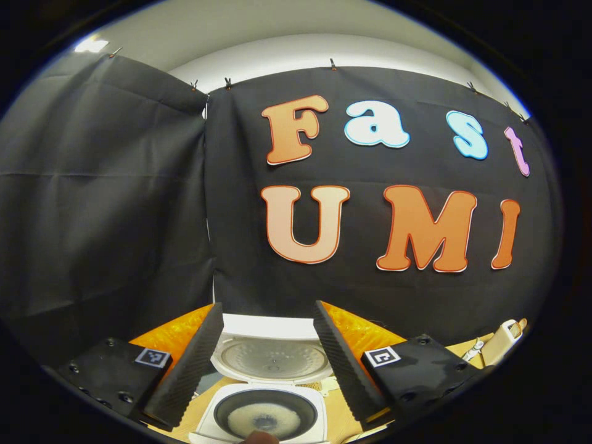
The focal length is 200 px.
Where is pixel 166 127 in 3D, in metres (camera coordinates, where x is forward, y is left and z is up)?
(0.582, 0.502, 0.440)

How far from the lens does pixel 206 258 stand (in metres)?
0.795

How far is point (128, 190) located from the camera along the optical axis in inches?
17.27

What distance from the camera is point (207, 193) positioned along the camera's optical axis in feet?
2.653

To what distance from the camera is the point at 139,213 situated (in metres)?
0.480

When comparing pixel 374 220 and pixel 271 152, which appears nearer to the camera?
pixel 374 220

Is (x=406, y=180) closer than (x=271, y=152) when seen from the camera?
Yes

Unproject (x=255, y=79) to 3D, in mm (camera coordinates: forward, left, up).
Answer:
(732, 165, 812)

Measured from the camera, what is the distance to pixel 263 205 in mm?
737

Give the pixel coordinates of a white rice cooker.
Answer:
[266,394]

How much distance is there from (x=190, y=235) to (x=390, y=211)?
74.9 cm

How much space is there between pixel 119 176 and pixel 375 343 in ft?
2.278

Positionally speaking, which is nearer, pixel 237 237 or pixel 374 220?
pixel 374 220

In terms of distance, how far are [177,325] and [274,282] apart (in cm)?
67.6

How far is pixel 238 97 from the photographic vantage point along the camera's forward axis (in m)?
0.758

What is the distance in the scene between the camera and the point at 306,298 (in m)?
0.686

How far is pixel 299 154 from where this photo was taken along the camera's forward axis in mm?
676

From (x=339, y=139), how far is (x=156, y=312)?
969 millimetres
